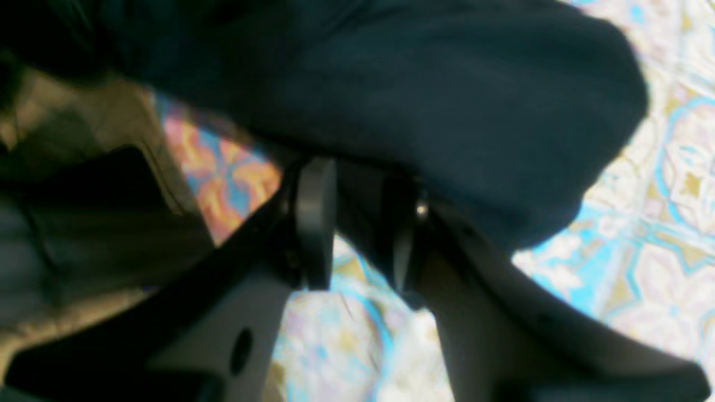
What's the length of the vector from the spot at pixel (476, 307) to the t-shirt at (447, 101)? Round it.
=> 0.11 meters.
Assess if the spot at pixel (476, 307) is at a larger distance from the camera than the spot at pixel (148, 37). Answer yes or no.
=> No.
What's the depth to the t-shirt at (447, 101)? Round it.
=> 0.15 meters.
